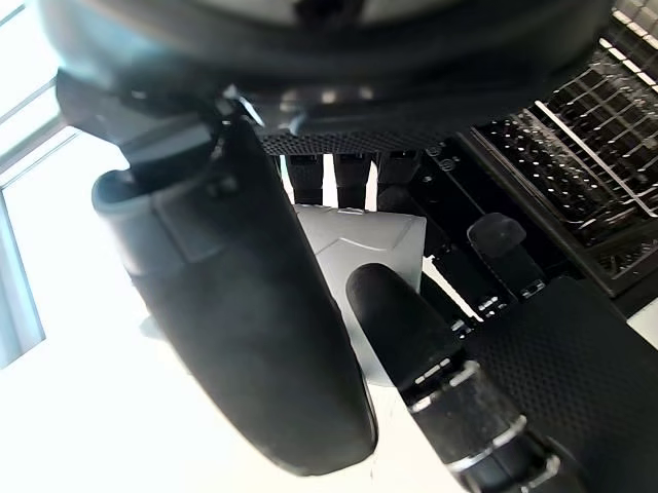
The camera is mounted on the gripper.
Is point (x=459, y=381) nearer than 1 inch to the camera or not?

No

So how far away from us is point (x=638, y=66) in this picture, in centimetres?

Roughly 35.3 centimetres from the viewpoint.

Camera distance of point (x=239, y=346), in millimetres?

59 millimetres or so.

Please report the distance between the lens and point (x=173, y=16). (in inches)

Roughly 1.6 inches.

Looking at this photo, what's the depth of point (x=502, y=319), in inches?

Somewhere near 5.5 inches.

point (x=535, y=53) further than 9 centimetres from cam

No

